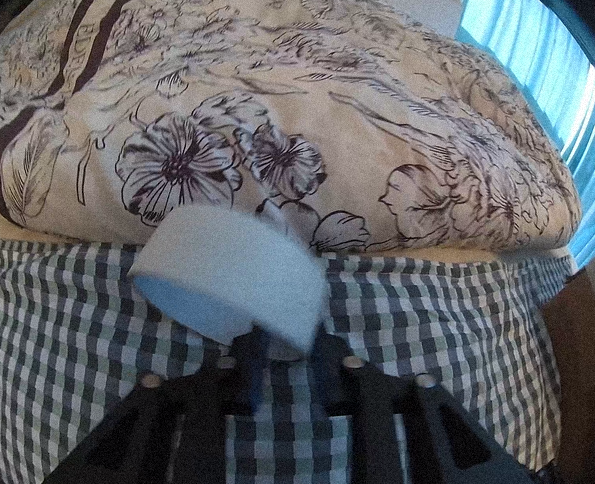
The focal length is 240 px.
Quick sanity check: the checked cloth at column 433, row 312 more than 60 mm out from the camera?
Yes.
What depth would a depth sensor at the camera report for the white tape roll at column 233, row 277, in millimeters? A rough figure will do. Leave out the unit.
64
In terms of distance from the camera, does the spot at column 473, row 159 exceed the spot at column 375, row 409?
Yes.
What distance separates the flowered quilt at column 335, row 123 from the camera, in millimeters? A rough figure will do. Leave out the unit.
135
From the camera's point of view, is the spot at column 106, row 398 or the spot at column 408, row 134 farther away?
spot at column 408, row 134
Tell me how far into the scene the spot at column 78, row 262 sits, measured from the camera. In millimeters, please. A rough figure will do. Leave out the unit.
107
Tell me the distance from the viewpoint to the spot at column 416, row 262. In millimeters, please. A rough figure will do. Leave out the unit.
162
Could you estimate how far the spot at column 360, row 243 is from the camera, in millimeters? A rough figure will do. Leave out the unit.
146
